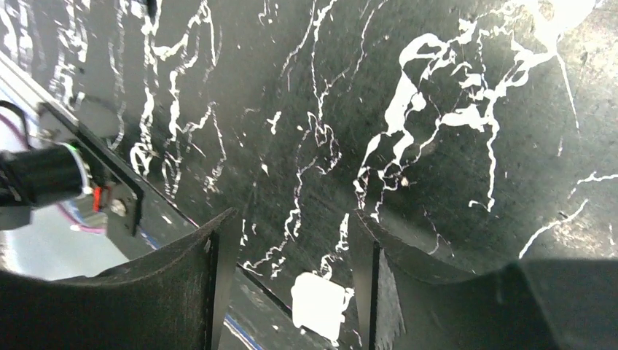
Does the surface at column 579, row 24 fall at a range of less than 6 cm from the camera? No.
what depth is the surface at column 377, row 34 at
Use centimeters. 16.0
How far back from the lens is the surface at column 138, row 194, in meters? 0.323
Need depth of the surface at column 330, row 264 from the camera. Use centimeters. 21.9
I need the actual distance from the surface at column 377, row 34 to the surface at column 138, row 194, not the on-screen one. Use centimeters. 28.1
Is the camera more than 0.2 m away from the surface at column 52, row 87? Yes.
